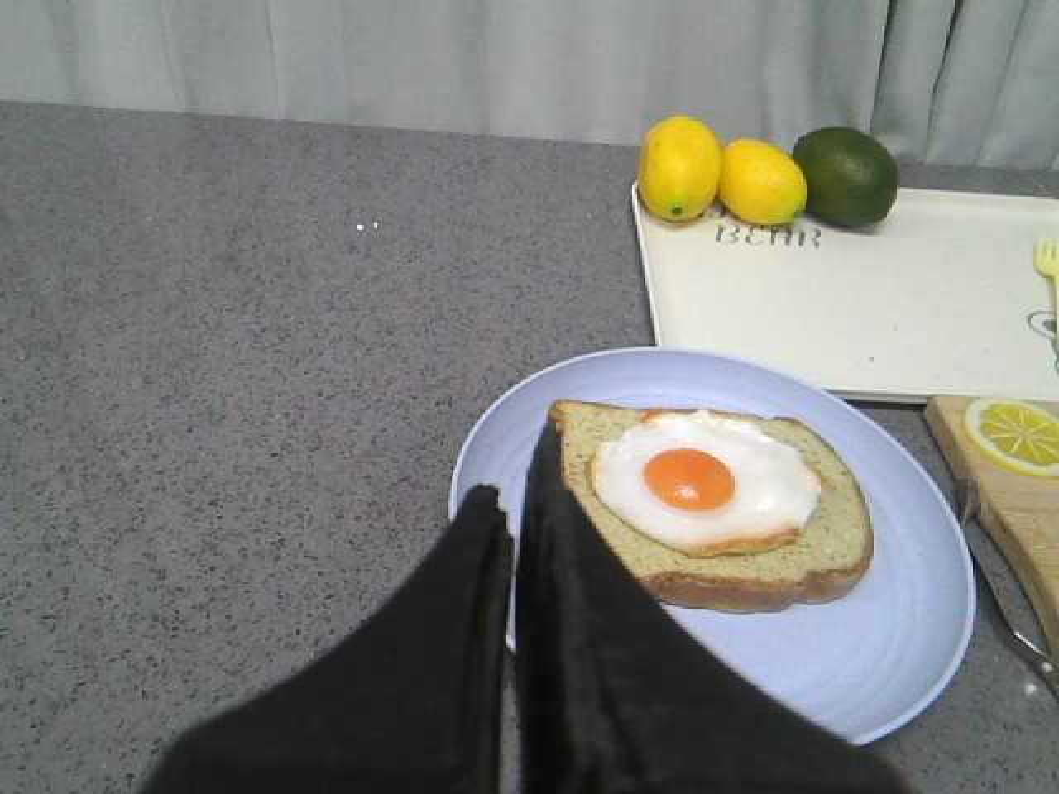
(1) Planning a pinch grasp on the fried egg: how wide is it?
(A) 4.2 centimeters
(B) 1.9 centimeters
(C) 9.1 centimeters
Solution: (C) 9.1 centimeters
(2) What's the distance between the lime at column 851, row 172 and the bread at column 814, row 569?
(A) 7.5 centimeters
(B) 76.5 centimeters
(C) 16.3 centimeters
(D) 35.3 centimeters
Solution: (D) 35.3 centimeters
